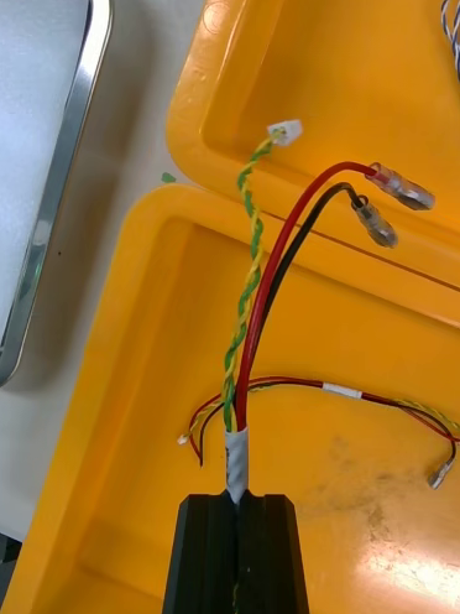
The point at 303,381 further away than the point at 434,171?

yes

I want the one farther from the camera, the point at 187,186 or the point at 124,12.

I think the point at 124,12.

Let me know whether the point at 103,338 is farther from the camera than 0.4 m.

no

Which has the larger depth value, the point at 349,14 or the point at 297,323?

The point at 297,323 is the farther one.

